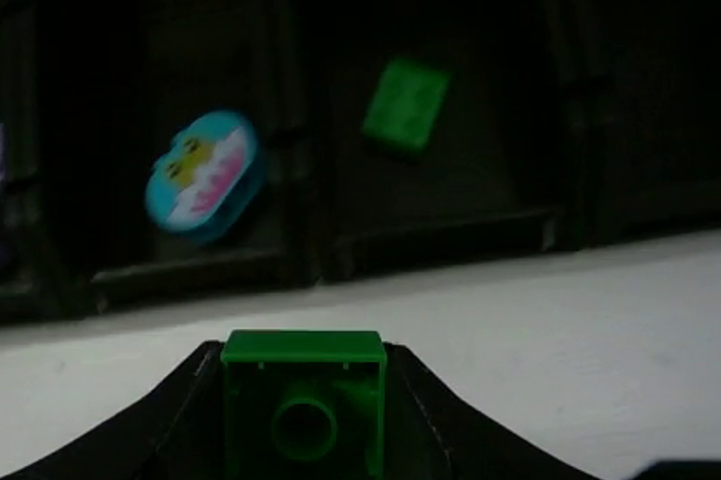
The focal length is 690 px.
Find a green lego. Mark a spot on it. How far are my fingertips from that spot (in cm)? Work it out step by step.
Where the fingertips would meet: at (302, 358), depth ≈ 14.9 cm
Green lego: at (409, 92), depth ≈ 34.1 cm
Forward = object depth - fingertip depth = 34.1 - 14.9 = 19.2 cm
Right of the fingertips ≈ 5.4 cm
Down from the fingertips ≈ -10.5 cm
Total distance = √(forward² + right² + down²) = √(19.2² + 5.4² + (-10.5)²) = 22.5 cm
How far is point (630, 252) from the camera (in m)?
0.328
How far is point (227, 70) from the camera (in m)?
0.369
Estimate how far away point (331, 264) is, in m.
0.311
